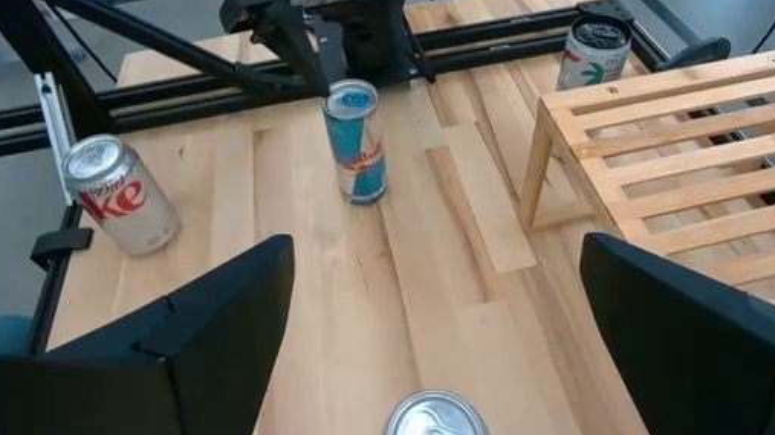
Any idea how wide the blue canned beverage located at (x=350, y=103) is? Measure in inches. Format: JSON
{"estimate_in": 1.9}
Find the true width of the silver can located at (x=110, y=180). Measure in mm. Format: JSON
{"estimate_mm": 65}
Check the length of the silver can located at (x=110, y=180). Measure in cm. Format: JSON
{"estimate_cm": 12.9}
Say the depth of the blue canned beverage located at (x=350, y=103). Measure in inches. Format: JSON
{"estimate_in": 17.7}
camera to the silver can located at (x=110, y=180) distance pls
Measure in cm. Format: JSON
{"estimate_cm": 44.0}
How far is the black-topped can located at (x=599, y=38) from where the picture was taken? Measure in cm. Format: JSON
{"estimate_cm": 46.0}
